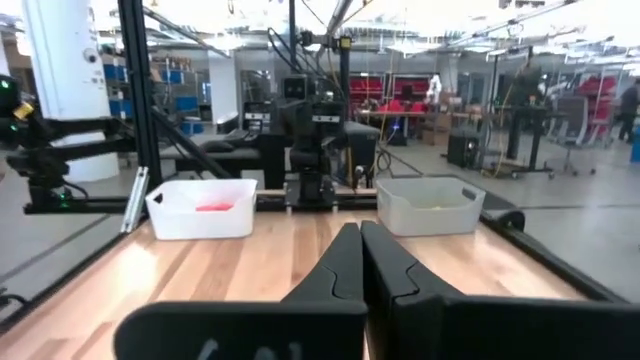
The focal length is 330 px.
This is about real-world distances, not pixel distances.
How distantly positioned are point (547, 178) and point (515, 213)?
446.8 centimetres

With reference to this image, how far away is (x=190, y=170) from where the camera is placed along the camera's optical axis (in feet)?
3.705

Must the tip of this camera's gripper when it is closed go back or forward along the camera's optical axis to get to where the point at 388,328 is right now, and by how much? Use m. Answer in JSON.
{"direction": "back", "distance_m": 0.042}

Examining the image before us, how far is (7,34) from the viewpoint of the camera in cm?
372.2

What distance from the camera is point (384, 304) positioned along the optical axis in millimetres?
69

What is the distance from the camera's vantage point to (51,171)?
722 mm

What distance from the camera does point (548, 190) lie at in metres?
3.790

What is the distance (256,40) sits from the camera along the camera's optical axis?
4.328 meters

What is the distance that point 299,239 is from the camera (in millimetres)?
619

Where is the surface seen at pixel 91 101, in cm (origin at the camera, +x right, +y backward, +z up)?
(-259.7, -358.9, 89.5)

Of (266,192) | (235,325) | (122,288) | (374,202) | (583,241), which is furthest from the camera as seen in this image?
(583,241)

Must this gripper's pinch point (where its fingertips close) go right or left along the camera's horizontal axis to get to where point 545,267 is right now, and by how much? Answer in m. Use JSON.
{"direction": "right", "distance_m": 0.343}

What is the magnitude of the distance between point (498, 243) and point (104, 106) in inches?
169.82

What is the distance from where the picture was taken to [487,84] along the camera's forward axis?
4.629 metres

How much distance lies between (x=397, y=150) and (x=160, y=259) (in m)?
4.779

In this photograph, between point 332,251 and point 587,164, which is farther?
point 587,164

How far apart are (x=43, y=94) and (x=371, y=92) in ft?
12.814

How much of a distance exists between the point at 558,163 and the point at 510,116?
1.022 m

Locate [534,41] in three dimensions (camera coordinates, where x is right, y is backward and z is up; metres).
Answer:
(2.888, -4.435, 1.932)

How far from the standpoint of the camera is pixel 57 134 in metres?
0.697

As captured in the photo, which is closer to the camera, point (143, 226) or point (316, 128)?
point (316, 128)

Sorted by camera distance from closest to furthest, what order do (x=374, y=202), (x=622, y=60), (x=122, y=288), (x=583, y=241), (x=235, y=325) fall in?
(x=235, y=325) → (x=122, y=288) → (x=374, y=202) → (x=583, y=241) → (x=622, y=60)

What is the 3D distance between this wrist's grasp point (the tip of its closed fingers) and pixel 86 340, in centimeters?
40.1

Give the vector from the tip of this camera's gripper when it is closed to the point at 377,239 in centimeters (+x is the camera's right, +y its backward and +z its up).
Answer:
(0.4, 1.8, 0.2)

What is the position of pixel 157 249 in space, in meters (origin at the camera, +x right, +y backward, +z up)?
(-0.297, -0.575, -0.120)

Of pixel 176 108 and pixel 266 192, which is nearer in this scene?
pixel 266 192

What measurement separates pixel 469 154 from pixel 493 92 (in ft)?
3.050
